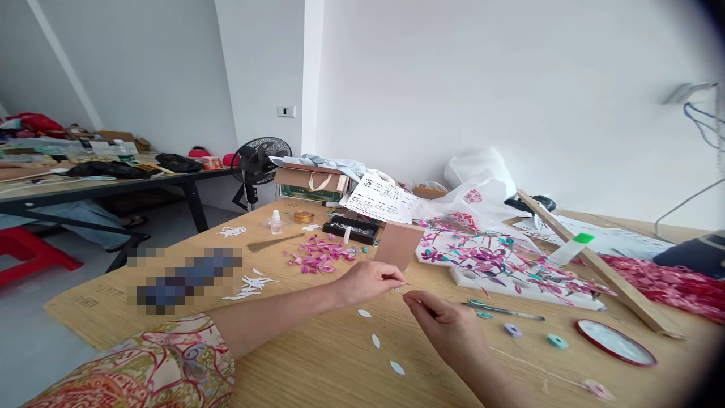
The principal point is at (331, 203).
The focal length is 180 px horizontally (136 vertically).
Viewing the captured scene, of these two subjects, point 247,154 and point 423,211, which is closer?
point 423,211

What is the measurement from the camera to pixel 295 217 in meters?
0.615

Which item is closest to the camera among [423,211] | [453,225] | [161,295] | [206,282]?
[161,295]

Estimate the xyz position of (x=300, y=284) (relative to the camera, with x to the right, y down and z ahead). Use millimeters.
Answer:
(-62, 217, 358)

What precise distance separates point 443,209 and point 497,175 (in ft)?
1.661

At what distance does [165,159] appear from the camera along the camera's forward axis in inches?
45.24

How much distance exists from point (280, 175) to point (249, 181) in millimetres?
529

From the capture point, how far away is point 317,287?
24.0 cm

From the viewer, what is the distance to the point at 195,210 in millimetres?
1235

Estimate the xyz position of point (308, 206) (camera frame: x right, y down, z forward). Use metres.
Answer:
(-0.095, 0.019, 0.753)

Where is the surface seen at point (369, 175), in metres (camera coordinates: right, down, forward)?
(0.173, -0.167, 0.804)

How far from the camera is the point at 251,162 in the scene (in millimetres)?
1036

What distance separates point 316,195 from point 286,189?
0.156 meters

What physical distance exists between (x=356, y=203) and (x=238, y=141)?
116.7cm

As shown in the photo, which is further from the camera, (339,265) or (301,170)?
(301,170)

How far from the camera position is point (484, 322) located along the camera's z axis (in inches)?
12.18

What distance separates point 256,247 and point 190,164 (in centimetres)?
112.1

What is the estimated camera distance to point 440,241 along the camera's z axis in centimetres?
51.4

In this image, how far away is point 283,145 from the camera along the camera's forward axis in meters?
1.109

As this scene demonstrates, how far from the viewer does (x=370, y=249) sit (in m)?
0.484

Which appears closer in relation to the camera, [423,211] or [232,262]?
[232,262]

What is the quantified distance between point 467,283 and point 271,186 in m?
1.322

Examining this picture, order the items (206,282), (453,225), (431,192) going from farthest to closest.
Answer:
1. (431,192)
2. (453,225)
3. (206,282)
